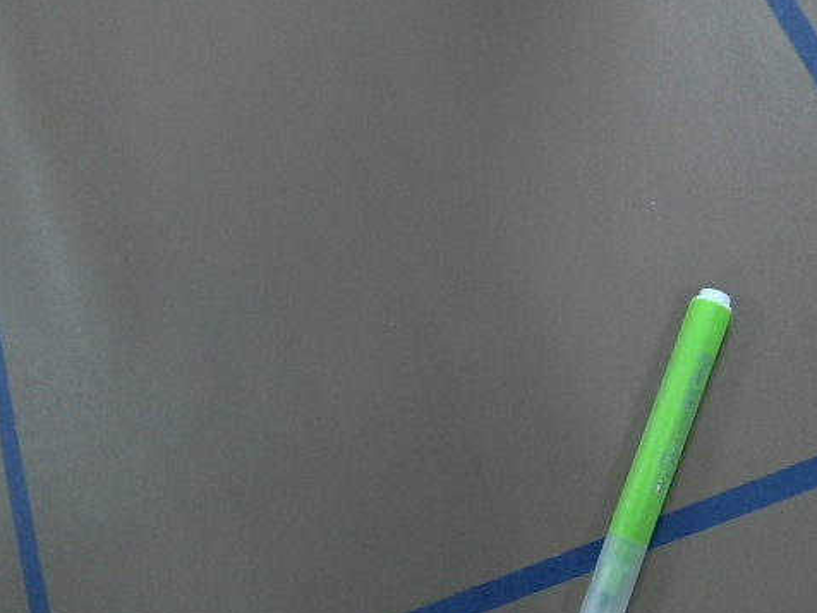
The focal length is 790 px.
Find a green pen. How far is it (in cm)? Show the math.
Pixel: (708, 315)
Endpoints: (636, 456), (675, 470)
Size in the image = √((675 − 636)² + (470 − 456)²) = 41 px
Actual size ≈ 1.5 cm
Distance from the camera = focal length × actual size / size in the image = 790 × 1.5 / 41 = 28.9 cm
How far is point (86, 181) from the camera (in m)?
0.401
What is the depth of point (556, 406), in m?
0.313
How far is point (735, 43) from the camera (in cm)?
32.5
